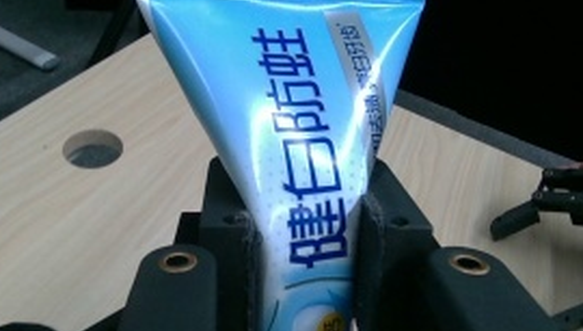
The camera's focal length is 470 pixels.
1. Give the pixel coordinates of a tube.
(303, 165)
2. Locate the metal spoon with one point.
not found
